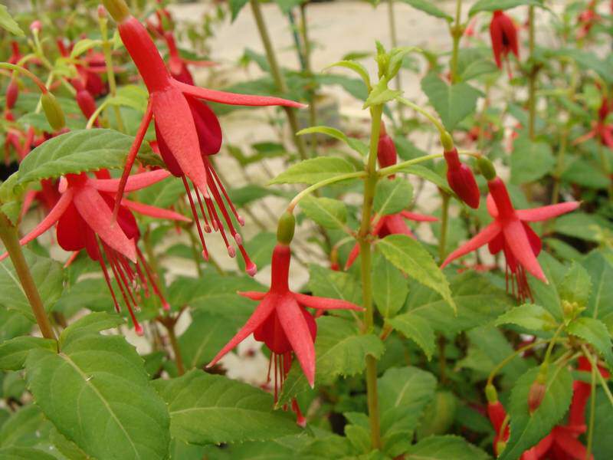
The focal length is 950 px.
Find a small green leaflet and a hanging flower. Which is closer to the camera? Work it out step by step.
Small green leaflet: pixel (221, 410), depth ≈ 32.7 cm
Hanging flower: pixel (285, 323), depth ≈ 29.7 cm
Compare the depths: 29.7 < 32.7
Answer: hanging flower
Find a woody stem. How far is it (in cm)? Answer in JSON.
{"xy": [367, 274], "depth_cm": 34.0}
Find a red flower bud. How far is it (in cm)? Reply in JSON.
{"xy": [461, 179], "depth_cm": 32.2}
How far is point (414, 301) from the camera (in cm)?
37.6
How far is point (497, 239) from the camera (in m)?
0.341
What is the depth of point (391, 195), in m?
0.351
